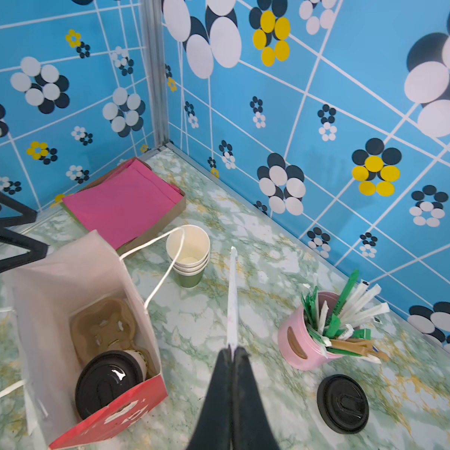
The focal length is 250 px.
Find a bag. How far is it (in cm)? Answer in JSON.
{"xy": [82, 274], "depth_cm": 41.1}
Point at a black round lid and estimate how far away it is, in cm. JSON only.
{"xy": [342, 402], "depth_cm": 47.1}
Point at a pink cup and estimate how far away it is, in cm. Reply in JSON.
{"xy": [300, 350], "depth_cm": 46.0}
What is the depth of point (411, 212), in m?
0.512
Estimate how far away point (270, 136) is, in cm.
62.4
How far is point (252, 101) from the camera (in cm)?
60.3
